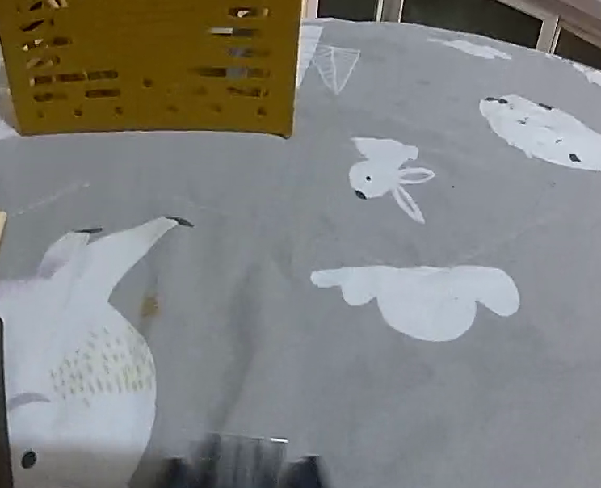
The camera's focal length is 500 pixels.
Camera-to-spot at <589, 125> range in centimeters? No need to be exact. -> About 33 cm
Tell me how far into the scene the spot at <434, 325> sits, measured from the camera. I need it in centimeters. No need to be exact. -> About 16 cm
From the spot at <589, 125>, how far is the spot at <240, 375> in centimeters? No need to be exact. -> About 34 cm
Could you estimate how far the spot at <240, 375> is from the camera in centimeters? No need to be exact. -> About 14 cm
What distance separates the spot at <11, 127> from the camera in centimeters? No need to be exact. -> About 25 cm
Which object, the spot at <478, 363> or the spot at <202, 212>, has more distance to the camera? -> The spot at <202, 212>
Estimate how far from the lens the spot at <89, 185> is. I need it in centimeters. No need to be exact. -> About 21 cm
How much distance lies between the spot at <11, 127> and the spot at <434, 325>, point to point in centimeters? No need to be exact. -> About 25 cm
